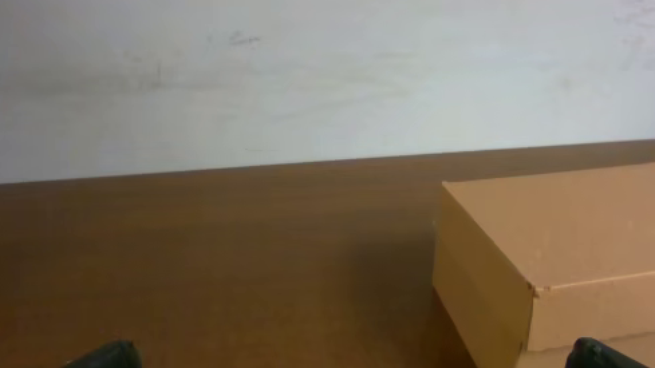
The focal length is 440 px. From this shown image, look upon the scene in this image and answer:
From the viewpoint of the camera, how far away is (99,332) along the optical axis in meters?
0.349

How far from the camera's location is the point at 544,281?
0.710ft

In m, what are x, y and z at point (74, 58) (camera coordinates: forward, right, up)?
(0.556, -0.307, 0.152)

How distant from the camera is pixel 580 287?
21.4cm

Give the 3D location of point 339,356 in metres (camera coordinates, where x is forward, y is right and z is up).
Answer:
(0.313, 0.009, -0.127)

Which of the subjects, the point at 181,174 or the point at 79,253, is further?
the point at 181,174

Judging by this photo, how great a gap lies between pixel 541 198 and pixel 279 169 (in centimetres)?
38.6

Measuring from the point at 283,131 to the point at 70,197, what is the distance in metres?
0.282

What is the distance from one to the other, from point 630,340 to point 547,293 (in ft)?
0.275

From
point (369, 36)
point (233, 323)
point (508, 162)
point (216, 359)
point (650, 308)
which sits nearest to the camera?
point (650, 308)

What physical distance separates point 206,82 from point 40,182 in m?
0.268

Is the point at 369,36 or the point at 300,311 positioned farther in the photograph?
the point at 369,36

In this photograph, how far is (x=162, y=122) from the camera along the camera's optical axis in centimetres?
59.7

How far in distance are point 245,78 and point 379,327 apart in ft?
1.247

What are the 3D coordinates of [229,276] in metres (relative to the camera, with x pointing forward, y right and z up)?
(0.406, -0.090, -0.086)

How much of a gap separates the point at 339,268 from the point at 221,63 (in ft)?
1.049

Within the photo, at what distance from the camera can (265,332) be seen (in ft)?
1.114

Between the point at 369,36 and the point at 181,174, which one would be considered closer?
the point at 369,36

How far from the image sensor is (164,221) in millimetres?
504

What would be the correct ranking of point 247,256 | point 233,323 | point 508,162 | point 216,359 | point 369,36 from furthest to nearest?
1. point 508,162
2. point 369,36
3. point 247,256
4. point 233,323
5. point 216,359

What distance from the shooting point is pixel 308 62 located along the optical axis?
0.581m

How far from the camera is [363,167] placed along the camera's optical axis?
2.005 feet

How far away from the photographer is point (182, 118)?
0.598 meters
